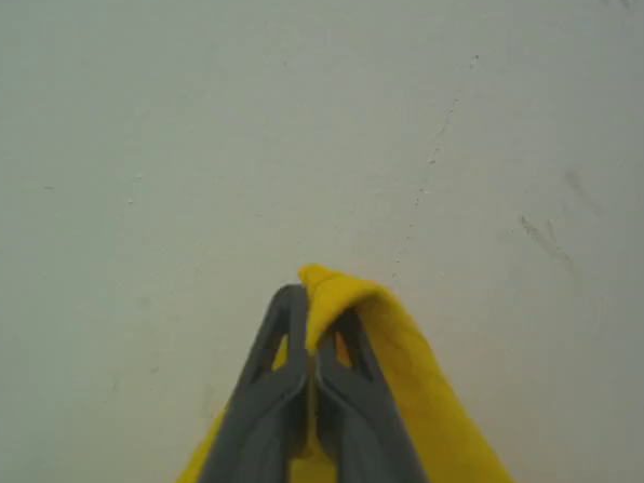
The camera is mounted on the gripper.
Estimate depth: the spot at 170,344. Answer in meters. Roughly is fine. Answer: 0.20m.
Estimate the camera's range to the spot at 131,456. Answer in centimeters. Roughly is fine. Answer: 21cm.
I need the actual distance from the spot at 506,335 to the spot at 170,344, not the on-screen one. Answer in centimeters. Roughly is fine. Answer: 13cm.
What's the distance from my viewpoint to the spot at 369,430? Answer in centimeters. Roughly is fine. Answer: 7cm.
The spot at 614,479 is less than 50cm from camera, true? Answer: Yes.
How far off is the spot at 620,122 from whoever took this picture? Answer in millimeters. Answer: 203mm.
